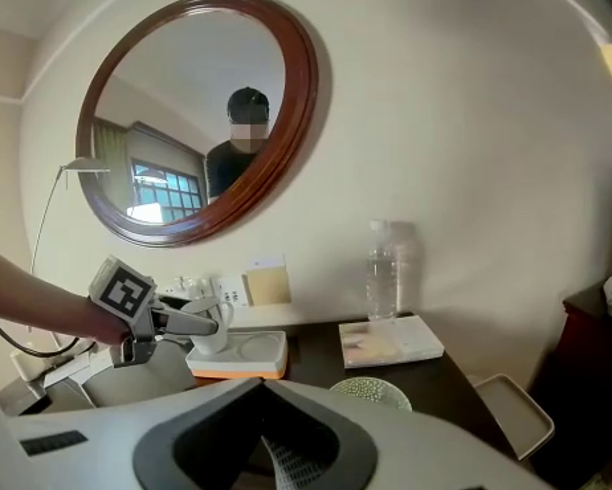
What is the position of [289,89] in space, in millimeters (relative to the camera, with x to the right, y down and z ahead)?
(-22, -338, 388)

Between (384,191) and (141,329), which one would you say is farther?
(384,191)

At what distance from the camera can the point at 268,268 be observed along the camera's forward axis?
460 mm

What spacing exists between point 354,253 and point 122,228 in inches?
24.83

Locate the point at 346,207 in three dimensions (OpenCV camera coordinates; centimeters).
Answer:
(8.8, -8.2, 44.0)

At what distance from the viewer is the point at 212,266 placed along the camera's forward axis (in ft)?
1.519

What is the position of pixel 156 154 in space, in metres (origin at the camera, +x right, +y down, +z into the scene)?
(-0.381, -0.261, 0.427)

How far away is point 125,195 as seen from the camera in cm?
43.9

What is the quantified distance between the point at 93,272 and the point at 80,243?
0.438 feet

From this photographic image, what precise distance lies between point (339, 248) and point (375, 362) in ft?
0.797

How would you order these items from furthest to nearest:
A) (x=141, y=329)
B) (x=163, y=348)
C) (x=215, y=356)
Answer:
(x=163, y=348), (x=215, y=356), (x=141, y=329)

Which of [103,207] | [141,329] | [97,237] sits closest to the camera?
[141,329]

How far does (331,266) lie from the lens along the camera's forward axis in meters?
0.456

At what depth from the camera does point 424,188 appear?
431mm

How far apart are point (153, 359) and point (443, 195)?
0.773 meters

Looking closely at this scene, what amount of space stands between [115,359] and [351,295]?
479 mm

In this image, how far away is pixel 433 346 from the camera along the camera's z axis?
300 mm

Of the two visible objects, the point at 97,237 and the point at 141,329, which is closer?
the point at 141,329

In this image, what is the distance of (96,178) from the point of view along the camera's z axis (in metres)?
0.427

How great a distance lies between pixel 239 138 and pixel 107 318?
1.421 feet

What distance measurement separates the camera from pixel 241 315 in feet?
1.565

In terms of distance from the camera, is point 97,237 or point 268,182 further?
point 97,237

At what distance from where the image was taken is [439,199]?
0.433m
